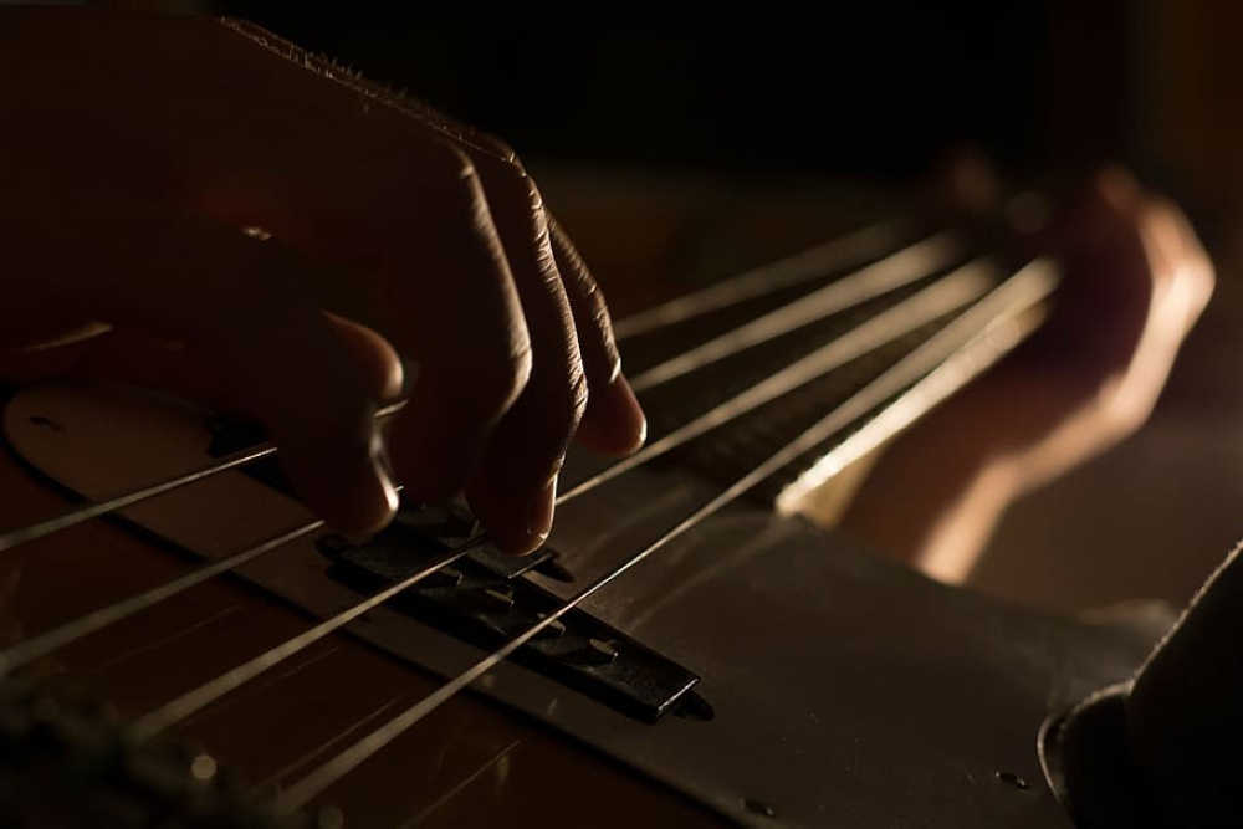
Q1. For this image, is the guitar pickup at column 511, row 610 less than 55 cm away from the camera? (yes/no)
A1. yes

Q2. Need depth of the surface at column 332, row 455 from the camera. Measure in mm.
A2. around 359 mm

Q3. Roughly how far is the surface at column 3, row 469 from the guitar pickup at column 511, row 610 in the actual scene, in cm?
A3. around 10.7 cm

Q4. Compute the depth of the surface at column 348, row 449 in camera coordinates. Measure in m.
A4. around 0.359 m

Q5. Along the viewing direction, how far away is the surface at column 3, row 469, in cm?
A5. around 40.2 cm

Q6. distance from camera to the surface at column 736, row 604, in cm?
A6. around 45.2 cm

